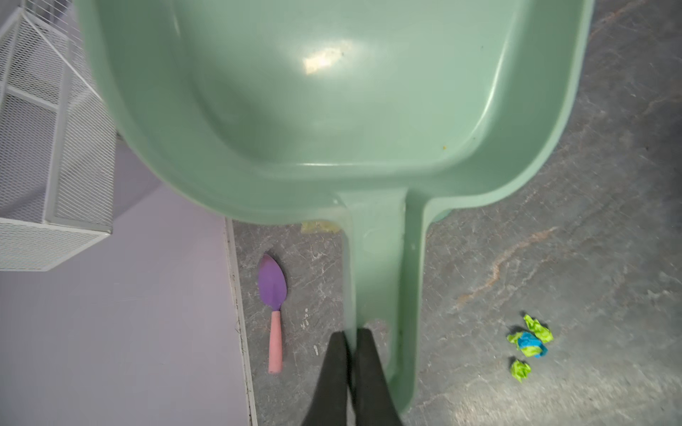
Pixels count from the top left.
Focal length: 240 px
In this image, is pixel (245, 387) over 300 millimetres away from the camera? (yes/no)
yes
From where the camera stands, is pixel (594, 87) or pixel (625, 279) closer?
pixel (625, 279)
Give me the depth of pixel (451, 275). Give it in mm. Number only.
386
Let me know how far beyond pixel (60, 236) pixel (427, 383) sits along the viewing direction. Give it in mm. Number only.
99
